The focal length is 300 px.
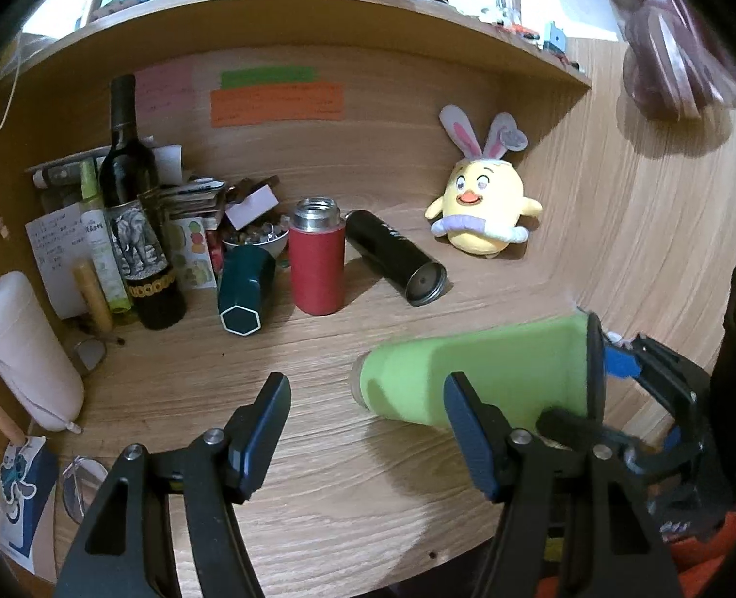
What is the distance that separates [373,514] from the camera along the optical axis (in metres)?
0.171

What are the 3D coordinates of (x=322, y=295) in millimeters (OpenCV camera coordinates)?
(-51, -4, 334)

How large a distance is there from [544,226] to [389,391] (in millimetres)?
450

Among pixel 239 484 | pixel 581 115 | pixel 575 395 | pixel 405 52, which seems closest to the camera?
pixel 239 484

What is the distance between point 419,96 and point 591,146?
0.999ft

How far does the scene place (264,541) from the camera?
144 millimetres

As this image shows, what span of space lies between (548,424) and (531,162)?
0.510m

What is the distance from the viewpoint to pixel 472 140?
47.2 centimetres

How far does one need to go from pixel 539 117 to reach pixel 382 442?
560 millimetres

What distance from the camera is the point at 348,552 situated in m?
0.145

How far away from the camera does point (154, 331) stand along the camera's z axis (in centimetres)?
29.9

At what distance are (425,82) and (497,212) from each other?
267 millimetres

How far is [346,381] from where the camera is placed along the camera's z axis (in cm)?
27.4

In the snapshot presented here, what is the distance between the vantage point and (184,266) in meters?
0.350

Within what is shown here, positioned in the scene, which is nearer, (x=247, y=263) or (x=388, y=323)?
(x=247, y=263)

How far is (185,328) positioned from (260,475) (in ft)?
0.999

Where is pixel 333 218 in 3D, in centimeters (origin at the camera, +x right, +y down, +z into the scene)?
(-3.5, -8.2, 29.5)

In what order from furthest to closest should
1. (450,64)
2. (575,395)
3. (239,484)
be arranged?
(450,64), (575,395), (239,484)

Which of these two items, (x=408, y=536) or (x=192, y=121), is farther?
(x=192, y=121)

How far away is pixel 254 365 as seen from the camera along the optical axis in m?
0.280

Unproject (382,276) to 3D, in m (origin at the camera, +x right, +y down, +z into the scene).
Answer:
(0.022, -0.033, 0.434)

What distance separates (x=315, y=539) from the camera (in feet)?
0.497
